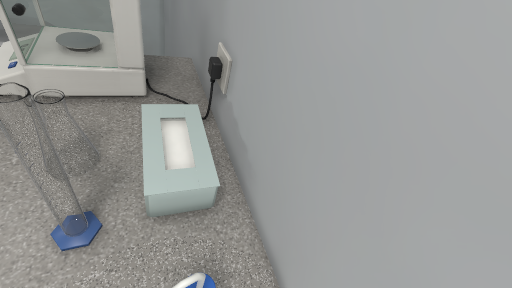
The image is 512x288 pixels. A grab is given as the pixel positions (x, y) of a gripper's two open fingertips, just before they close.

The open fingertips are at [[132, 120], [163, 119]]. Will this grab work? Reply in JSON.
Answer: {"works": false, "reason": "finger_hits_object"}

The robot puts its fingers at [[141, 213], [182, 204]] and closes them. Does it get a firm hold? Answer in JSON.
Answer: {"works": false, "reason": "finger_hits_object"}

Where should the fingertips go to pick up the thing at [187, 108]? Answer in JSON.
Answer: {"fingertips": [[137, 154], [168, 152]]}

